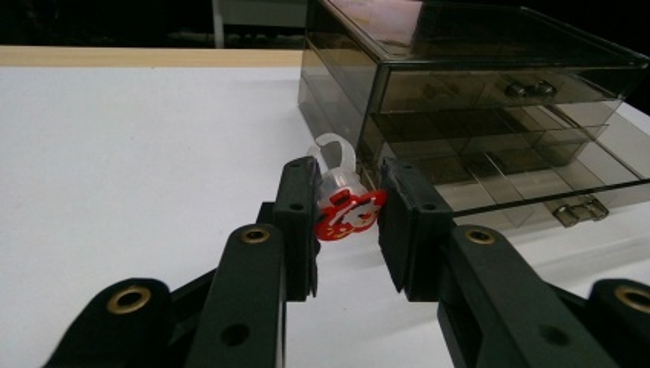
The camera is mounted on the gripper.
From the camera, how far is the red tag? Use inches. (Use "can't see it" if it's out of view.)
Approx. 3.7 inches.
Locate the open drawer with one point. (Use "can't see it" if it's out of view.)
(552, 180)
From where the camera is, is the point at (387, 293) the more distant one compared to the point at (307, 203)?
Yes.
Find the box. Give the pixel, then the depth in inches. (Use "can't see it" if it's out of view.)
(476, 85), 8.2 inches
